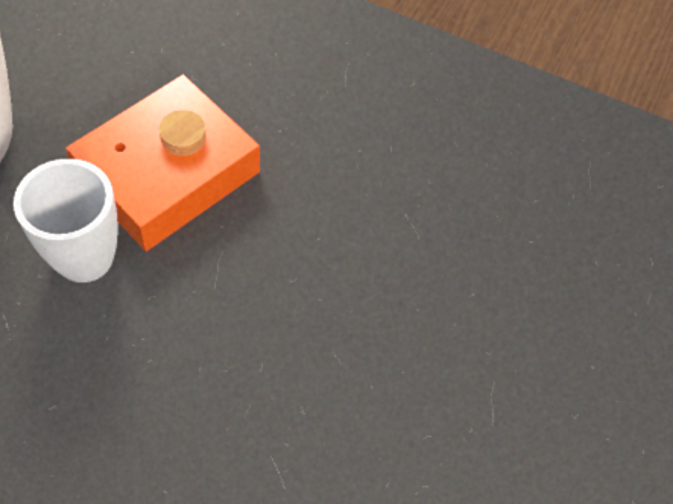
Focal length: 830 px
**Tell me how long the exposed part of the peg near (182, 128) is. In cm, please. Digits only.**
0.9

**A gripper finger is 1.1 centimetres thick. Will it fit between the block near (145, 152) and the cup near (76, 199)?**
No

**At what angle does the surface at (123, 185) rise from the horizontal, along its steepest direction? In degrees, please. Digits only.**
0

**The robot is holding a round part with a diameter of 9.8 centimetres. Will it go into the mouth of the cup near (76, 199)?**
No

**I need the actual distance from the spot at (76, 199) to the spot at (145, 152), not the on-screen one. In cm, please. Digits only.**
5.3

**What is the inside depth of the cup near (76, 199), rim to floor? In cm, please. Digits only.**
6.1

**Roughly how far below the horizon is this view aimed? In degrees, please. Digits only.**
59

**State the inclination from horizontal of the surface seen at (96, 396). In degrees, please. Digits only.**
0

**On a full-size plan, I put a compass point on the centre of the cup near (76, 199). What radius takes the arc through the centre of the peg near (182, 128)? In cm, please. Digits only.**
9.1

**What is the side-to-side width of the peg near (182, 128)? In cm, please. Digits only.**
2.8

